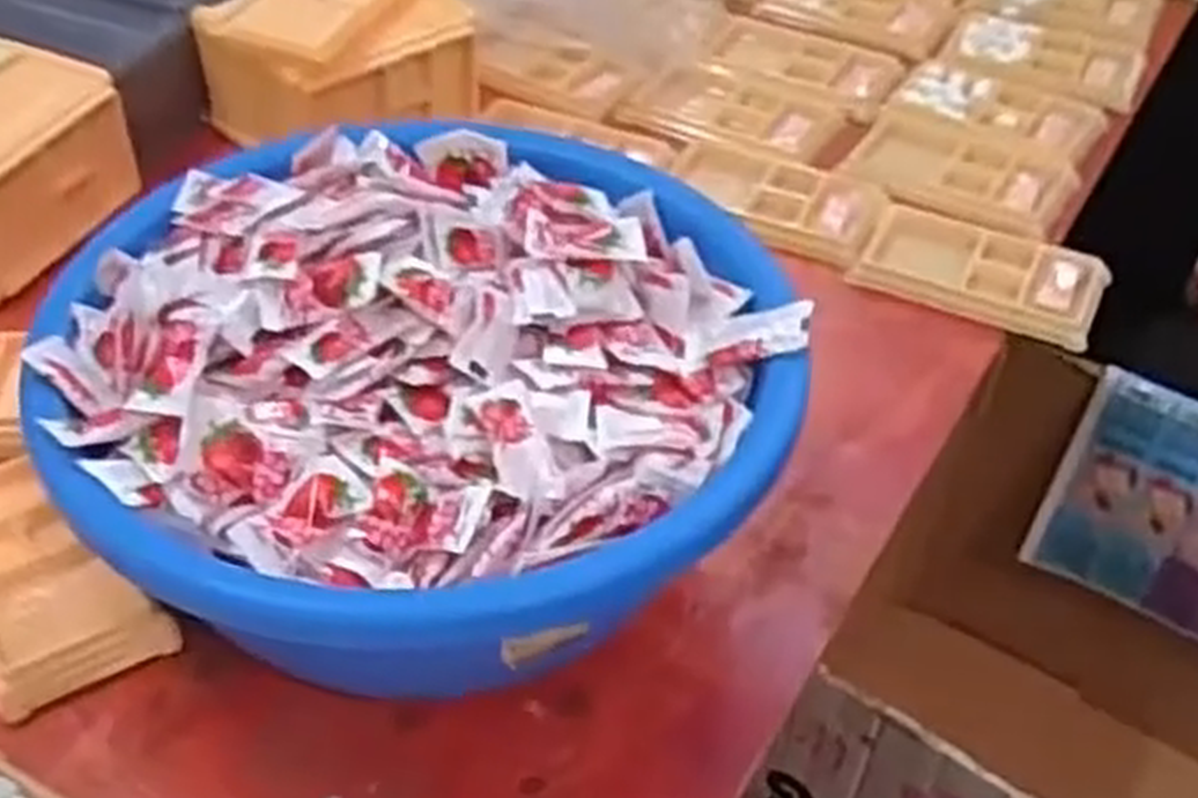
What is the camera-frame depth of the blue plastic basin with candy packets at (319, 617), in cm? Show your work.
Edge pixels: (18, 406), (806, 406)
True size across the line of sight ≈ 35.3 cm
Size in the image = 806 - 18 = 788 px
Focal length ≈ 1280 px
Depth = focal length * true size / size in the image = 1280 * 35.3 / 788 = 57.3 cm
